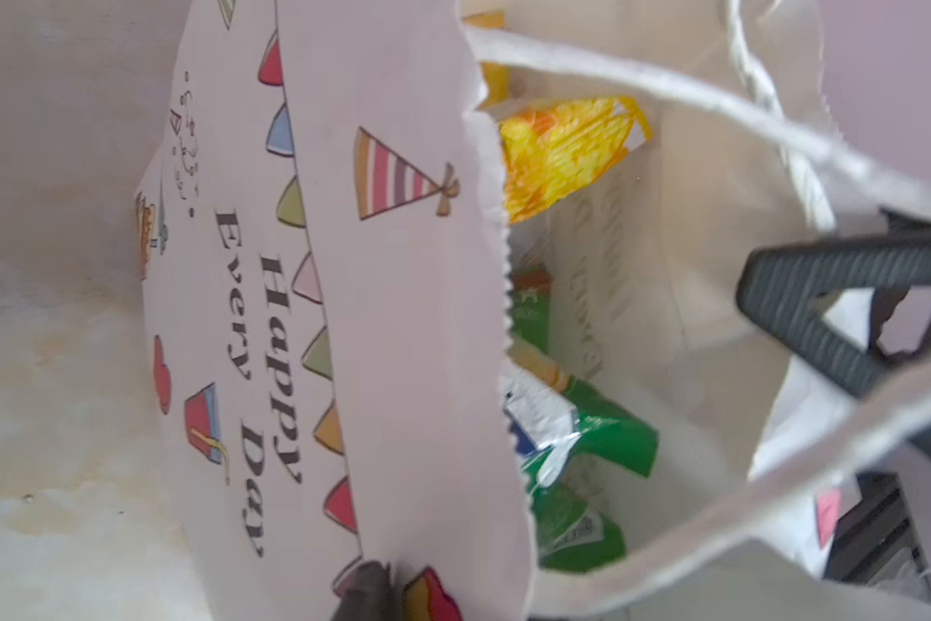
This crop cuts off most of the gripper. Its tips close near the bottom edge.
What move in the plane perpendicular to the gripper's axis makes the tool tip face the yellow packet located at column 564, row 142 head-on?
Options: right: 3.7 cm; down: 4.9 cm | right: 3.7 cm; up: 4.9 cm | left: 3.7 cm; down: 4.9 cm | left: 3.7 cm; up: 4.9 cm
right: 3.7 cm; up: 4.9 cm
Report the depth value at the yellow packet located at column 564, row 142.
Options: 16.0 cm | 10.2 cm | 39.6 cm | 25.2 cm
16.0 cm
